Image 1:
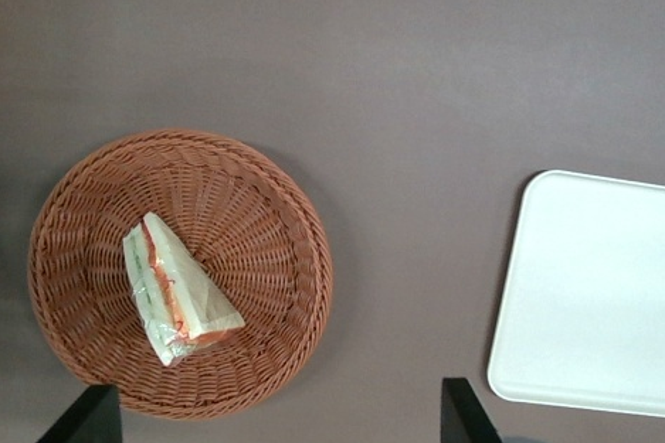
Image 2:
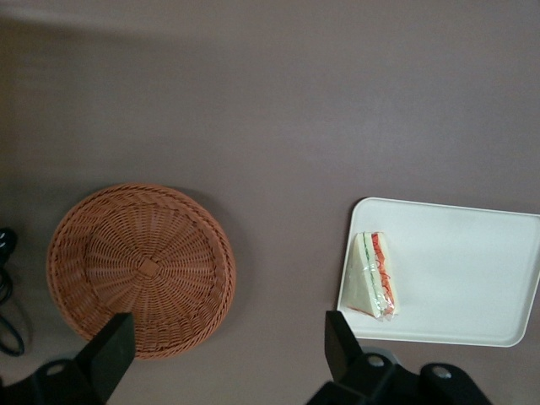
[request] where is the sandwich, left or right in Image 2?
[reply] Right
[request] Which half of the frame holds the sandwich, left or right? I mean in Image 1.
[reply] Left
